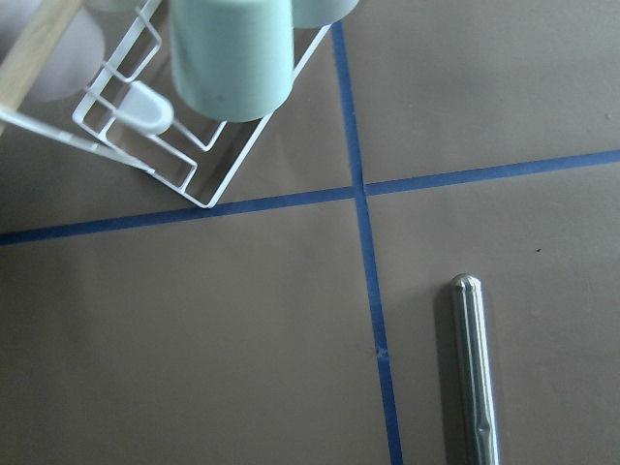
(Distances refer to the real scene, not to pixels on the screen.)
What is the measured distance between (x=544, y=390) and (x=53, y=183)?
434 mm

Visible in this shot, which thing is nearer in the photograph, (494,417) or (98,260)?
(494,417)

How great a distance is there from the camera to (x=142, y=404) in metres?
0.369

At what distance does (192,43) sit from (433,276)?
9.68 inches

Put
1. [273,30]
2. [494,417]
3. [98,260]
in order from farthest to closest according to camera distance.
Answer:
[98,260]
[494,417]
[273,30]

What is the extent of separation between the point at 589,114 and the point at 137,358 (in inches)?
16.37

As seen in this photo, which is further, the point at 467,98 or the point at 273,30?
the point at 467,98

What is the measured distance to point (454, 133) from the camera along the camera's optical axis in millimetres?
362

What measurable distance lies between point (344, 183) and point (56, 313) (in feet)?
0.849

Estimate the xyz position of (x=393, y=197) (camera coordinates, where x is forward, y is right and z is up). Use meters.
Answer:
(0.364, 0.067, 0.031)

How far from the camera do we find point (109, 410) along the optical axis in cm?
37.0

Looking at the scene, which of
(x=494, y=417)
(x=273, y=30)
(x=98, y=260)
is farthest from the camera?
(x=98, y=260)

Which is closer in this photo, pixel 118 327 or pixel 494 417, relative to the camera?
pixel 494 417

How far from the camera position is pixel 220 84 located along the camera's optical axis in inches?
9.80

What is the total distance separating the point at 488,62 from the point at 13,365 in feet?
1.511

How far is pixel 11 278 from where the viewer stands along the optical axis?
37.0 centimetres

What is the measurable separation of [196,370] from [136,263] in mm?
101

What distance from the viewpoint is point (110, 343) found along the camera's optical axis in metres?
0.369

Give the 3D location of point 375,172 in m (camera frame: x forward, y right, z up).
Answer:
(0.364, 0.052, 0.050)

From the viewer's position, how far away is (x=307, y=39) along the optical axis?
36.1cm

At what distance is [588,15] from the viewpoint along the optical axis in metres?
0.359

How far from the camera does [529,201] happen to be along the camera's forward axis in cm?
36.2

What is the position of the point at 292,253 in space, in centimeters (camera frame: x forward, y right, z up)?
(36.6, -1.5, -1.5)
